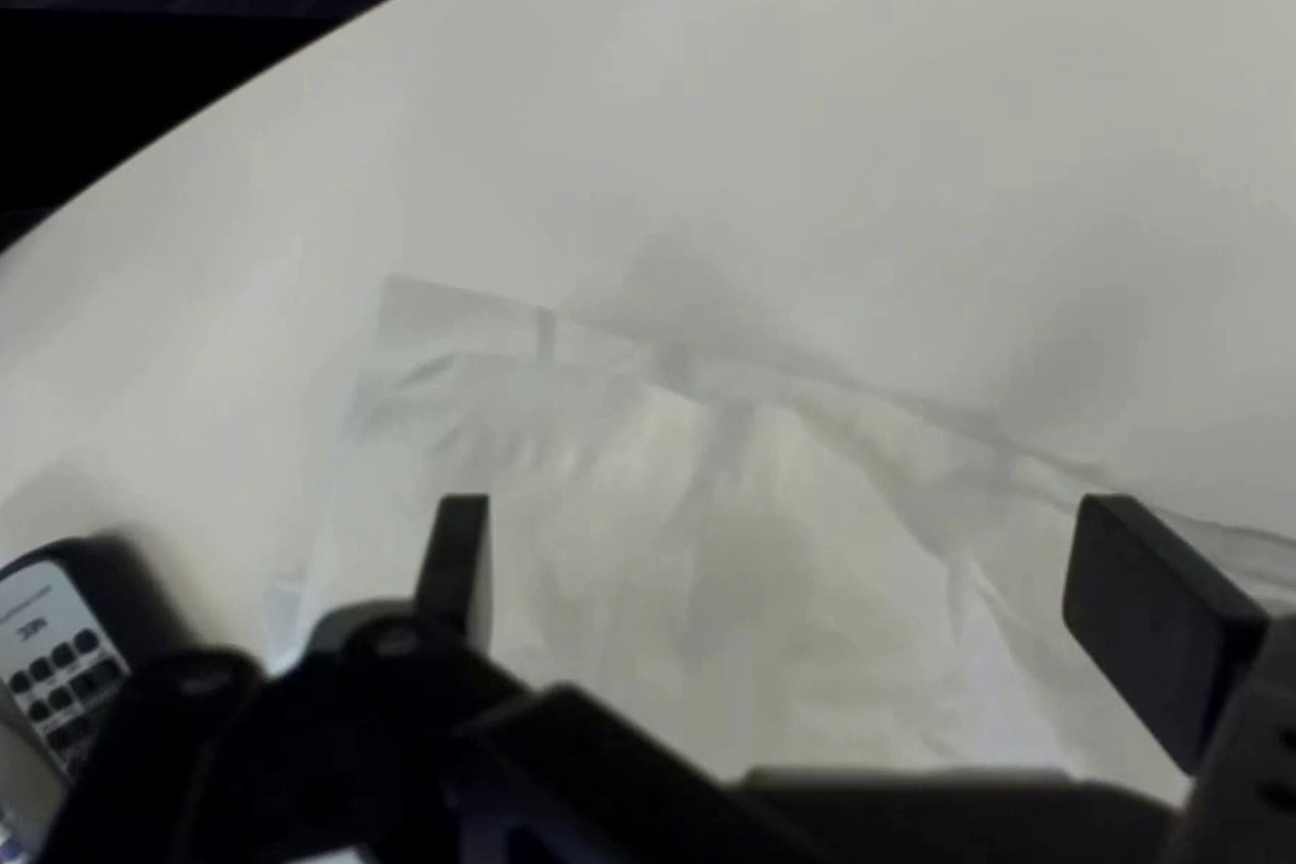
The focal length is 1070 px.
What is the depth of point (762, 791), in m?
0.092
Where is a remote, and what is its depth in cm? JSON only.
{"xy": [70, 619], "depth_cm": 25.6}
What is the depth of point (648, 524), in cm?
21.1
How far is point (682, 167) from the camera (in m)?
0.193
